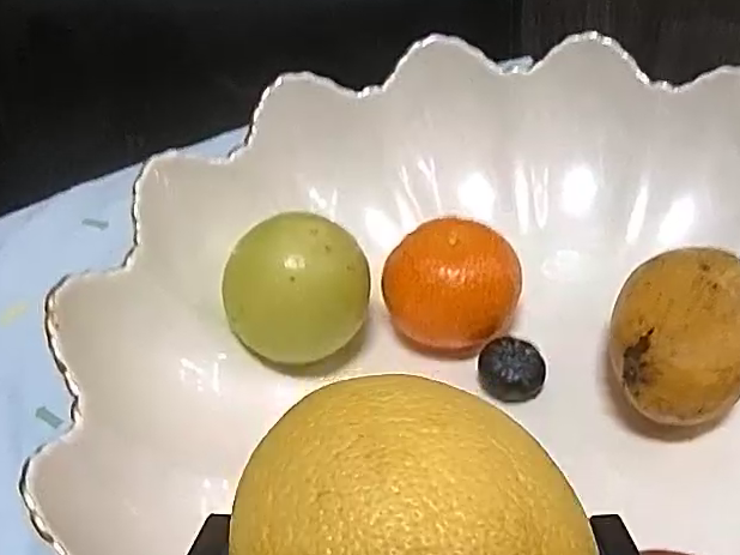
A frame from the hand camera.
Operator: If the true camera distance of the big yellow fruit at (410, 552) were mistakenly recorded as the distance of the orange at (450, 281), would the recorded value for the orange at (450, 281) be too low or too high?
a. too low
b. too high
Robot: a. too low
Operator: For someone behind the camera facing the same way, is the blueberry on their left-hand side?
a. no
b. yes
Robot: a. no
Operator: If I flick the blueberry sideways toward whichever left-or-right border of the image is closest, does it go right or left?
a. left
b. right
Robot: b. right
